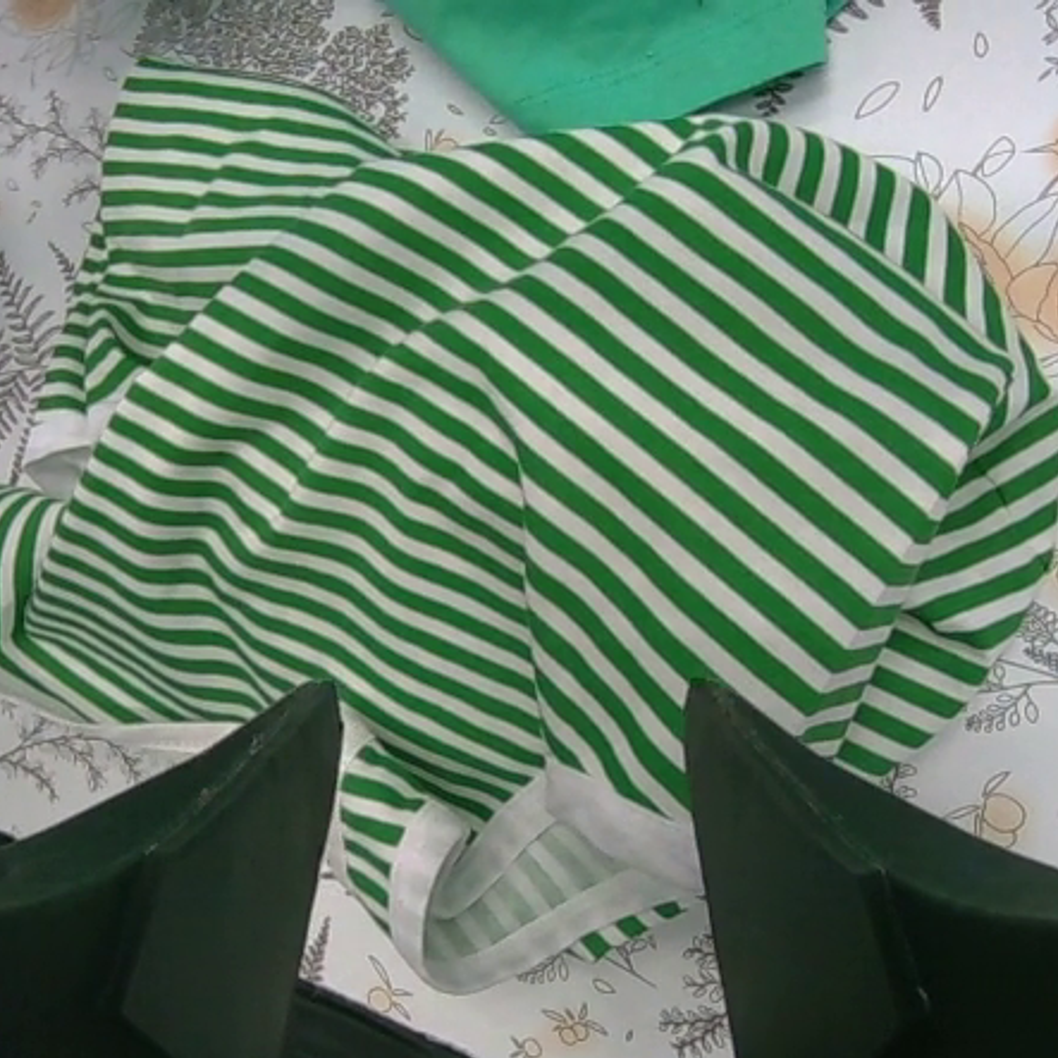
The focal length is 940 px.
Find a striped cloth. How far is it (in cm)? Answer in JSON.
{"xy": [505, 435], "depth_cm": 20.8}
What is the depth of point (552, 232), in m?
0.230
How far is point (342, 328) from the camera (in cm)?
23.7
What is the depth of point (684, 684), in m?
0.182
